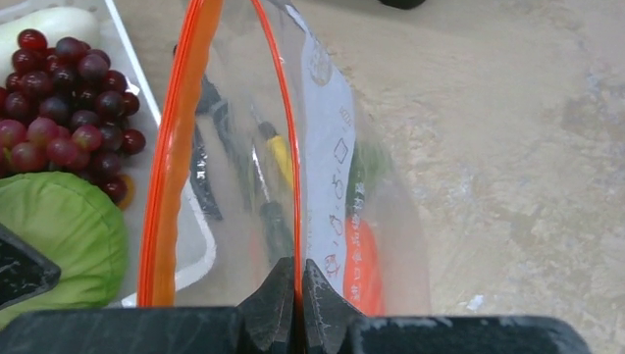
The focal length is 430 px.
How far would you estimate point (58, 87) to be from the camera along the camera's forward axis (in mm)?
307

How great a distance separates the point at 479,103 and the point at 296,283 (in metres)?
0.355

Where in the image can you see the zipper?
(183, 117)

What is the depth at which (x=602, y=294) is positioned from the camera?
0.361 m

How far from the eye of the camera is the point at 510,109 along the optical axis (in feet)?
1.348

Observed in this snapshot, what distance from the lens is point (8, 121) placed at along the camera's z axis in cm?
27.7

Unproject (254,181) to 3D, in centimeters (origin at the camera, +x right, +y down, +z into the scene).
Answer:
(-5.1, 0.4, 37.2)

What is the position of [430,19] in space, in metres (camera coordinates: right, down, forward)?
(0.122, -0.164, 0.438)

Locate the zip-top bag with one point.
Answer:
[322, 146]

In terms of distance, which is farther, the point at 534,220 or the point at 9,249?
the point at 534,220

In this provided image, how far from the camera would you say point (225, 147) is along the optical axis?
0.377 meters

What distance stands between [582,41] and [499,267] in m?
0.263

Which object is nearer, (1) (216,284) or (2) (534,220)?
(1) (216,284)

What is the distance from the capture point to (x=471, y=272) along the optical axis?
360mm

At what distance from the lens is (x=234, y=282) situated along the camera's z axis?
34.4cm

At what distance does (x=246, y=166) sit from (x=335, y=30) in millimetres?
168

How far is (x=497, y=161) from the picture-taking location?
39.3 centimetres

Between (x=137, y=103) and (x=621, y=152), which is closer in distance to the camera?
(x=137, y=103)

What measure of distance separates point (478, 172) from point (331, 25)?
203mm
